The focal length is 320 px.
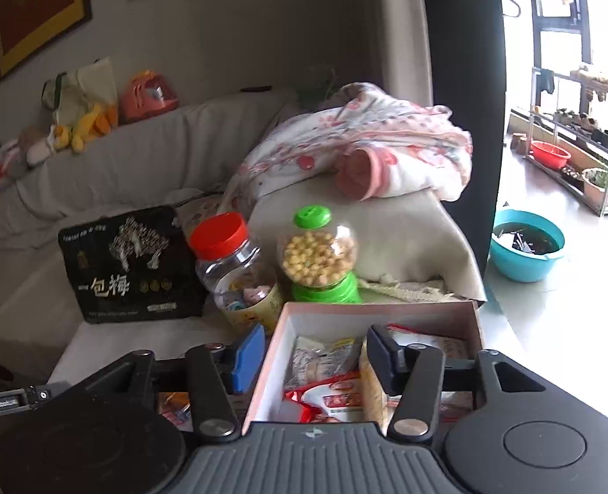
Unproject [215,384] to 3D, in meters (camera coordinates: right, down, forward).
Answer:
(-0.022, 0.034, 0.074)

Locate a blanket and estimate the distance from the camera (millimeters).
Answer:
(354, 150), 370 millimeters

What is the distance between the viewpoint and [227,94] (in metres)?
1.049

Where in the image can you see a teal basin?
(526, 244)

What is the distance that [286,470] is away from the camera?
4.3 cm

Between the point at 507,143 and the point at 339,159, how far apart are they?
2.878 metres

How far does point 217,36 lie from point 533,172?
2.256 m

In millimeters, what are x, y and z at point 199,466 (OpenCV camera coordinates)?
(-18, 36, 43)

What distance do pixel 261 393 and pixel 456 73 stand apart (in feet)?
2.883

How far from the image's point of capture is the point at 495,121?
0.809 meters

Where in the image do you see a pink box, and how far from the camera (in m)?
(376, 310), 0.316 m

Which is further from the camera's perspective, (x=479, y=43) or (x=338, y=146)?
(x=479, y=43)

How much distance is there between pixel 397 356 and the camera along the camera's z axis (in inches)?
3.80

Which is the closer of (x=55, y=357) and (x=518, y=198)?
(x=55, y=357)

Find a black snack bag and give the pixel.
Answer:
(134, 264)

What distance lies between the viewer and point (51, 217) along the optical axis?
107.6 centimetres

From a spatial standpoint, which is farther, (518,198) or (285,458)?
(518,198)

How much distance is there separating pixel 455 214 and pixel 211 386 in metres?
1.055

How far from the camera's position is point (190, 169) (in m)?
0.985

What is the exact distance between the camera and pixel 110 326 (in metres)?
0.452

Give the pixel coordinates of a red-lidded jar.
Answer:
[233, 266]

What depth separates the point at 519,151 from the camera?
89.76 inches
